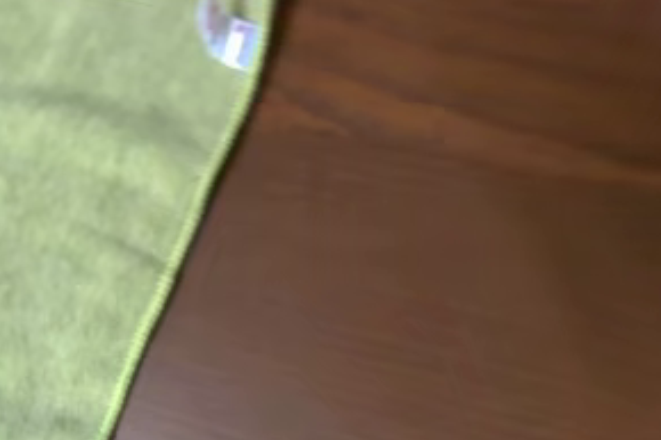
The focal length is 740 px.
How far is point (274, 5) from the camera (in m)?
0.331
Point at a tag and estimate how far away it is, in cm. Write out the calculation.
Pixel: (231, 33)
Opposite edges: (196, 9), (255, 56)
Apparent size = sqrt((255 - 196)^2 + (56 - 9)^2) = 75 px
Actual size: about 3.6 cm
Distance = focal length * actual size / apparent size = 740 * 3.6 / 75 = 35.5 cm
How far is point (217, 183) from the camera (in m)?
0.321
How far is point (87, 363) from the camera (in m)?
0.315
